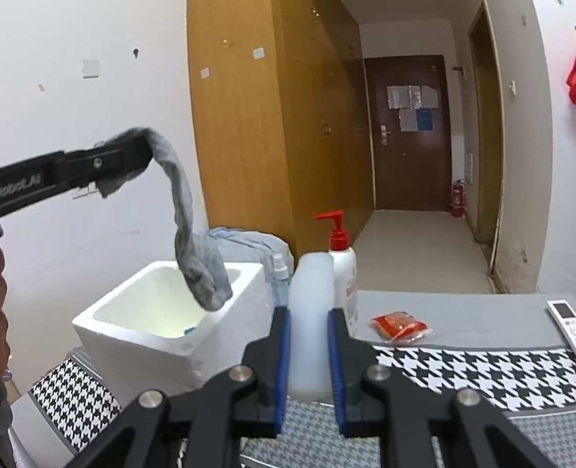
Between the crumpled pale blue cloth seen at [245, 240] and the point at [490, 335], the greater distance from the camera belongs to the crumpled pale blue cloth seen at [245, 240].
Between the translucent white plastic bottle seen at [314, 298] and the tall wooden wardrobe seen at [269, 104], the greater distance from the camera belongs to the tall wooden wardrobe.
Between the sock seen at [196, 244] and the black-and-white houndstooth cloth seen at [477, 375], the greater distance from the camera belongs to the black-and-white houndstooth cloth.
Between the white foam box seen at [153, 336] and the point at [283, 193], the greater distance from the camera belongs to the point at [283, 193].
Between the small red packet seen at [400, 327] and the dark brown door seen at [407, 133], the greater distance from the camera belongs to the dark brown door.
Between the point at [467, 10] and the point at [396, 214], the greater distance from the camera belongs to the point at [396, 214].
From the translucent white plastic bottle seen at [314, 298] to the point at [467, 10] it is 3.07 meters.
The tall wooden wardrobe seen at [269, 104] and the white foam box seen at [153, 336] are 1.40 meters apart.
